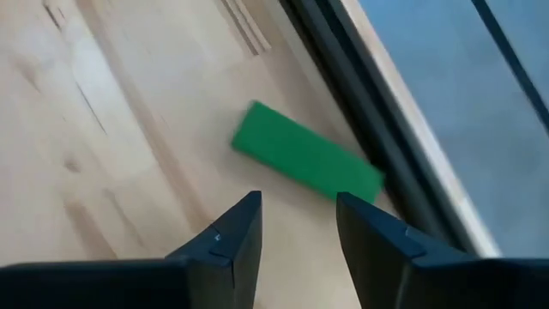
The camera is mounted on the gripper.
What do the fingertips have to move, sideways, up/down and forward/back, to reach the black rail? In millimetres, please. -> right 36 mm, then up 18 mm, then forward 44 mm
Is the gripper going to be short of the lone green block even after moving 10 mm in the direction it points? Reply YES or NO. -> YES
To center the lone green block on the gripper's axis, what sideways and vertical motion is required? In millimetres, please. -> right 2 mm, then up 7 mm
